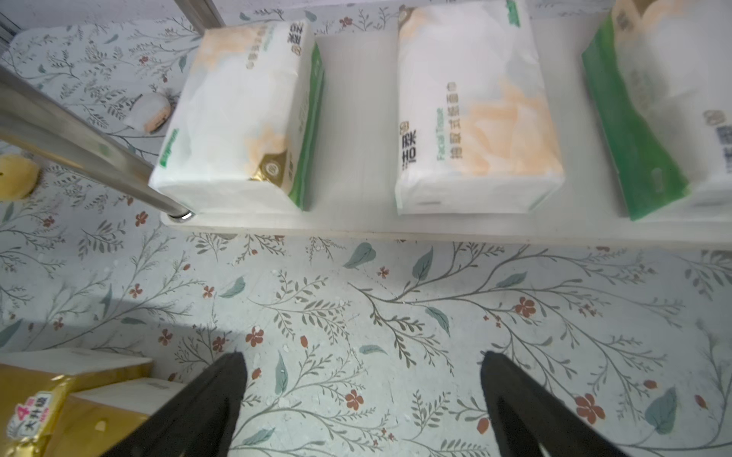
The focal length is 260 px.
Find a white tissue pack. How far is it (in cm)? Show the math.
Pixel: (479, 146)
Edge pixels: (398, 107), (547, 106)
Size in the image = √((547 − 398)² + (107 − 106)²) = 149 px
Actual size ≈ 8.4 cm
Depth = focal length × actual size ÷ size in the image = 260 × 8.4 ÷ 149 = 14.7 cm
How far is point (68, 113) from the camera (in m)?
0.138
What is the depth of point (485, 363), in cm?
9.5
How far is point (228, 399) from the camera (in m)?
0.085
